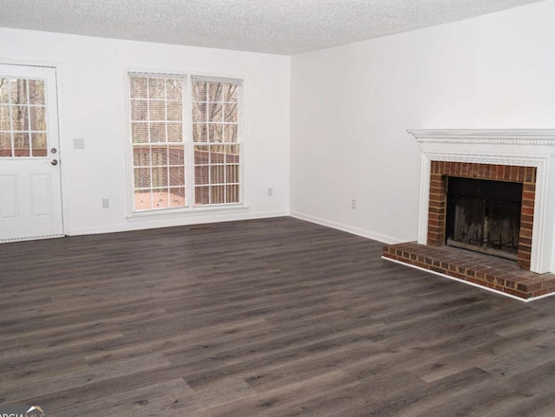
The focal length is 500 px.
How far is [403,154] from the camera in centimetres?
576

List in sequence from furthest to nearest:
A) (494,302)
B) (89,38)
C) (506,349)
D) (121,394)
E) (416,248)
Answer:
1. (89,38)
2. (416,248)
3. (494,302)
4. (506,349)
5. (121,394)

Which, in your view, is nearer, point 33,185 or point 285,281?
point 285,281

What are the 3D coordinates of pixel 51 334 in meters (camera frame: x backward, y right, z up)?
(-3.33, -1.49, -0.83)

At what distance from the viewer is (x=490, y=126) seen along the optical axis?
483 cm

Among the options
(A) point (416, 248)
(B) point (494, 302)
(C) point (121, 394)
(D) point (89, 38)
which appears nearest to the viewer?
(C) point (121, 394)

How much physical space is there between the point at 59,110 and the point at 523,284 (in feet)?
17.9

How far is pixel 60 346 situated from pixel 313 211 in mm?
4783

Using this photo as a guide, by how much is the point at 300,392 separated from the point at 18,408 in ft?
4.55

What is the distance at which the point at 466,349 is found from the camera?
10.3 ft

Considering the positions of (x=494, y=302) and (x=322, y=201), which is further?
(x=322, y=201)

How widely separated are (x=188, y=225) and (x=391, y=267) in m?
3.25

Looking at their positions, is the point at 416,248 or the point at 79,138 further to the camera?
the point at 79,138

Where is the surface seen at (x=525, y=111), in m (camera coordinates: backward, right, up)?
(-4.50, 2.25, 0.88)

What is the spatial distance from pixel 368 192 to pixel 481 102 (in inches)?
73.4

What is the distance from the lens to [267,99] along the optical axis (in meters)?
7.64

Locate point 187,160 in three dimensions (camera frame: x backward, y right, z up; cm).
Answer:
(-708, -128, 68)

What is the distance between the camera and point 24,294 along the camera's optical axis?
413 cm

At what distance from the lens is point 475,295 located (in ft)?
13.7

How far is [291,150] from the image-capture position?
7899 mm

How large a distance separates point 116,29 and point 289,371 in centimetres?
460

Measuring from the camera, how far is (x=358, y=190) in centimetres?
649

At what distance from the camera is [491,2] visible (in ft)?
14.2
